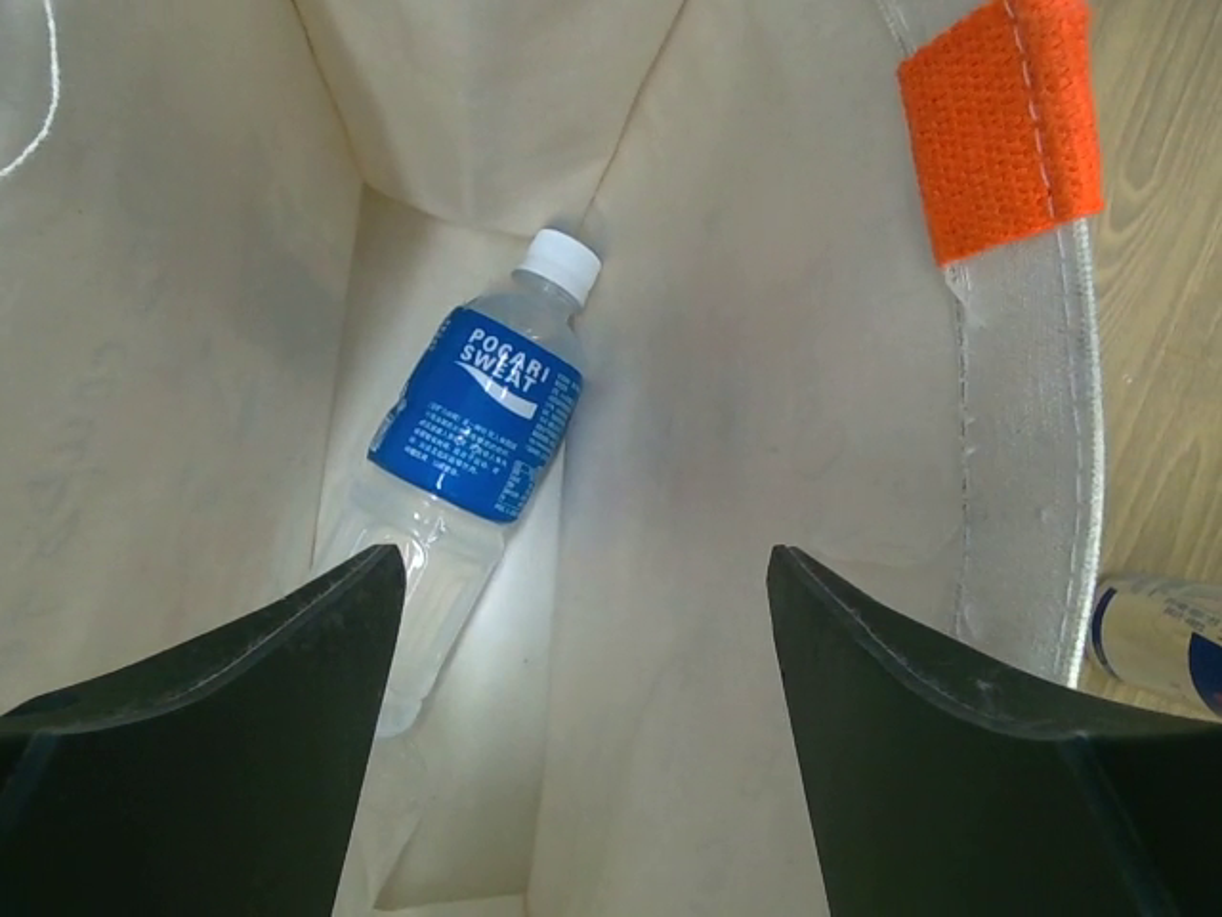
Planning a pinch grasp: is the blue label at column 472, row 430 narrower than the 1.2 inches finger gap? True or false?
false
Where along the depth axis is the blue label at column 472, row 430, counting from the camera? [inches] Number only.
10.8
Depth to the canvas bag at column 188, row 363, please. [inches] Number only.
8.0
